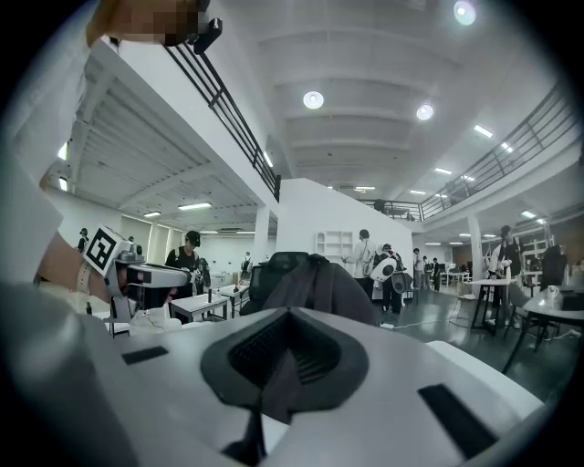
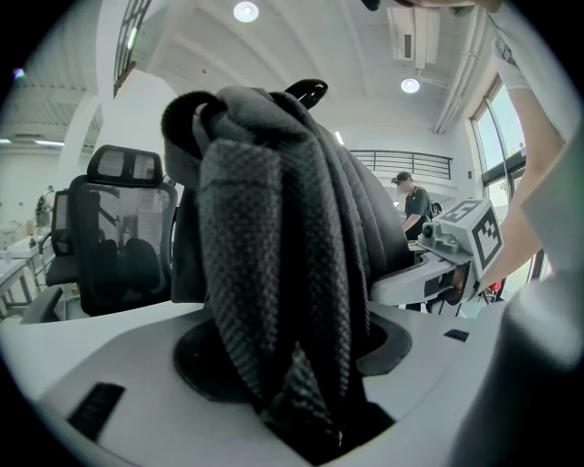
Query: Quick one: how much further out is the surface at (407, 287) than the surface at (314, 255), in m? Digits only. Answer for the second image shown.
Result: 0.03
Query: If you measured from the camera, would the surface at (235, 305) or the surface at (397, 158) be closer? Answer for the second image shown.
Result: surface at (235, 305)
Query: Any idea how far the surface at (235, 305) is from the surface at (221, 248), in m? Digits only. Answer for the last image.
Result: 0.03
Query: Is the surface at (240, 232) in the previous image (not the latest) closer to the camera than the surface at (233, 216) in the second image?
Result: Nope
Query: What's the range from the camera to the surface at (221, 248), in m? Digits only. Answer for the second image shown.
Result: 0.06
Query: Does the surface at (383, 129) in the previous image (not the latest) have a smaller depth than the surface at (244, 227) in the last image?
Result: Nope
